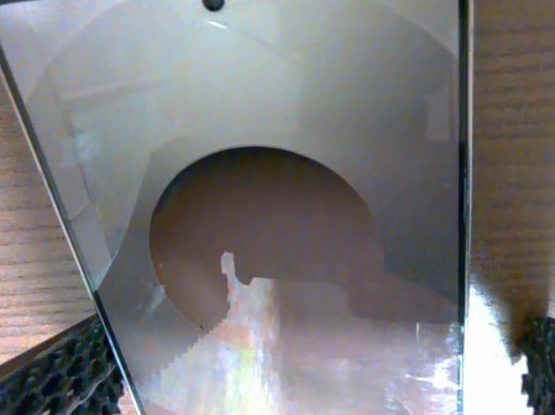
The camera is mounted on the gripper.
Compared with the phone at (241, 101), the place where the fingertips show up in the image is lower.
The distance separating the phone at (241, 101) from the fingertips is 58 millimetres.
